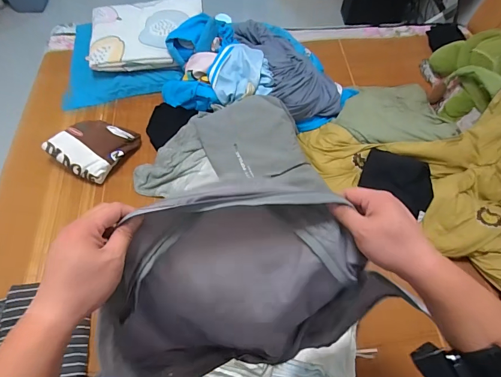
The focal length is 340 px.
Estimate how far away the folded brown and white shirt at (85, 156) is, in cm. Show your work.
Endpoints: (41, 147), (140, 136)
Actual span ≈ 36.4 cm
Span in the image = sqrt((140 - 41)^2 + (147 - 136)^2) = 100 px
Depth = focal length * actual span / span in the image = 340 * 36.4 / 100 = 123.8 cm
